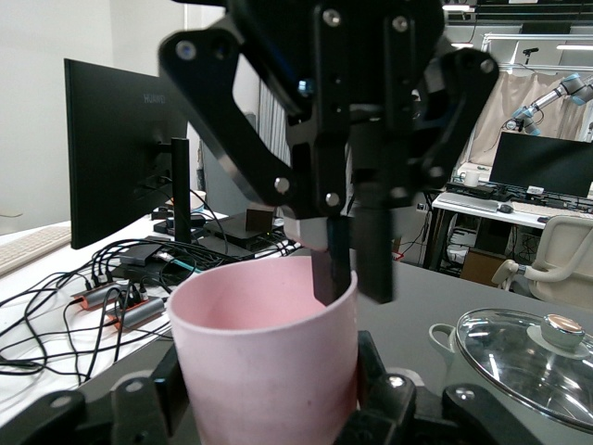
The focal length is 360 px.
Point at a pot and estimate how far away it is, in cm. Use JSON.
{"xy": [532, 361], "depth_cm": 44.6}
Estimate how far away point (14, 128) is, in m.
1.852
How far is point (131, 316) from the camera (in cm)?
67.4
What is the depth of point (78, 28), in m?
2.054
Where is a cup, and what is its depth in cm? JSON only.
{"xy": [266, 354], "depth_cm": 9.6}
